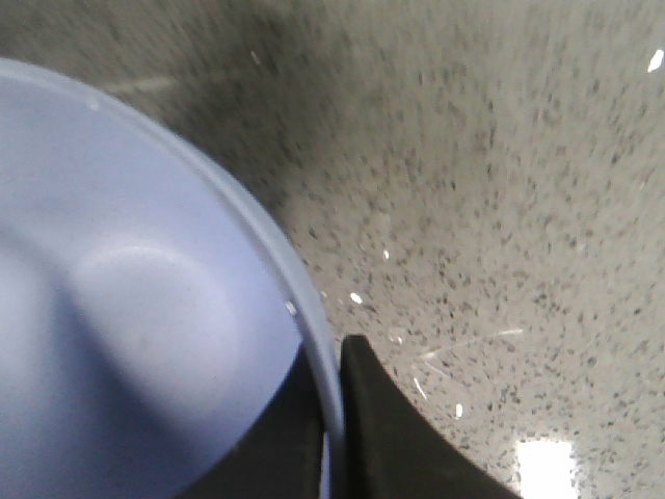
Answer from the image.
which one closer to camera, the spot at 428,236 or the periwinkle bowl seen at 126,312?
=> Looks like the periwinkle bowl seen at 126,312.
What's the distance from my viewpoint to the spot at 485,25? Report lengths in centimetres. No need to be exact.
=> It's roughly 20 cm from the lens.
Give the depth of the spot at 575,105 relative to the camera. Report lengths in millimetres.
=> 192 mm.
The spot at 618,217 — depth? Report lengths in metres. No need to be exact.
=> Somewhere near 0.19 m.
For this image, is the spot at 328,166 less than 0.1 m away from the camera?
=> No
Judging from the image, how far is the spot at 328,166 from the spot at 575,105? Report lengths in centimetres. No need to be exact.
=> Looks like 10 cm.
